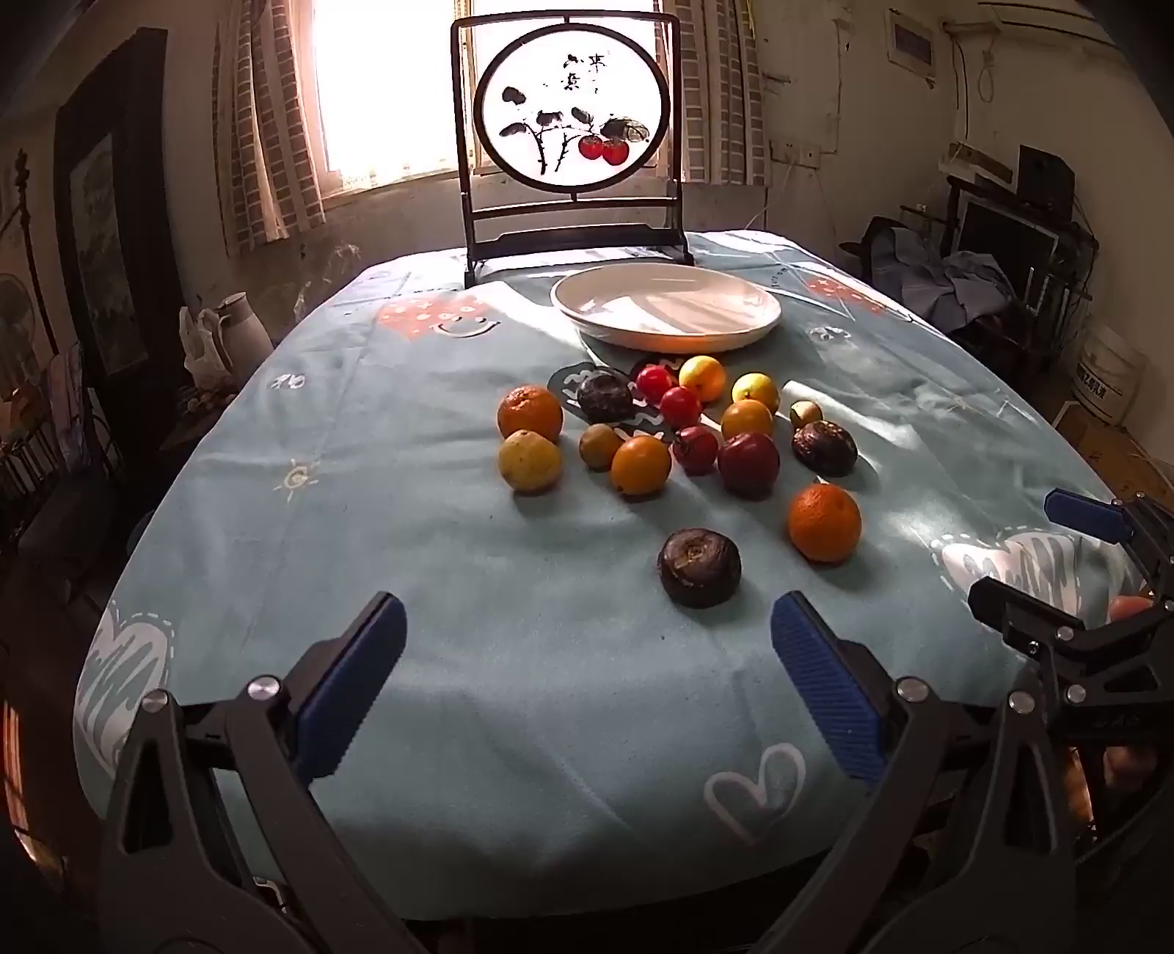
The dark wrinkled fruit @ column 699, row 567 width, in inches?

1.6 in

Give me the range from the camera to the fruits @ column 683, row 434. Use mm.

280 mm

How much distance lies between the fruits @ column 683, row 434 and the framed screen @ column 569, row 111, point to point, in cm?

59.1 cm

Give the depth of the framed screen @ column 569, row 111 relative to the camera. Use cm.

53.7 cm

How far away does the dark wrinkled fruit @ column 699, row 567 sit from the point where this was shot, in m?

0.208 m

